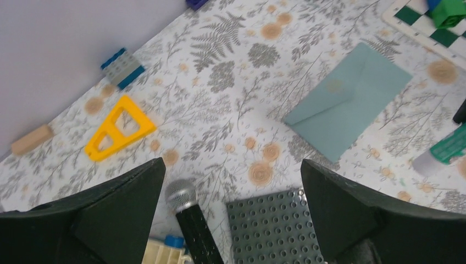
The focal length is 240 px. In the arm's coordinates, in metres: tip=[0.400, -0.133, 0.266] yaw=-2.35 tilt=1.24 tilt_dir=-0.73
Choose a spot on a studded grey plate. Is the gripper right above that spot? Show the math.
Studded grey plate: pixel (274, 238)
Where the gripper would land: (252, 200)
Offset right in the picture ~ 0.031 m
Offset up in the picture ~ -0.056 m
Picture right, in the arm's axes = (cos(yaw), sin(yaw)) = (cos(-2.35), sin(-2.35)) = (-0.703, -0.711)
Picture up, in the arm's axes = (-sin(yaw), cos(yaw)) = (0.711, -0.703)
Move = offset right * picture right + offset up * picture up = 0.031 * (-0.703, -0.711) + (-0.056) * (0.711, -0.703) = (-0.062, 0.017) m
Target = tip + move = (0.400, -0.133) + (-0.062, 0.017) = (0.338, -0.116) m
Distance to move = sqrt((-0.062)**2 + 0.017**2) = 0.064 m
Lined up (within 0.02 m)? 0.064 >= 0.02, so no
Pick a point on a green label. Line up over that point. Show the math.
Green label: pixel (447, 150)
Where the gripper would land: (252, 200)
Offset right in the picture ~ 0.176 m
Offset up in the picture ~ 0.023 m
Picture right, in the arm's axes = (cos(yaw), sin(yaw)) = (cos(-2.35), sin(-2.35)) = (-0.703, -0.711)
Picture up, in the arm's axes = (-sin(yaw), cos(yaw)) = (0.711, -0.703)
Move = offset right * picture right + offset up * picture up = 0.176 * (-0.703, -0.711) + 0.023 * (0.711, -0.703) = (-0.107, -0.141) m
Target = tip + move = (0.400, -0.133) + (-0.107, -0.141) = (0.293, -0.274) m
Distance to move = sqrt((-0.107)**2 + (-0.141)**2) = 0.177 m
Lined up before moving (within 0.02 m)? 0.177 >= 0.02, so no
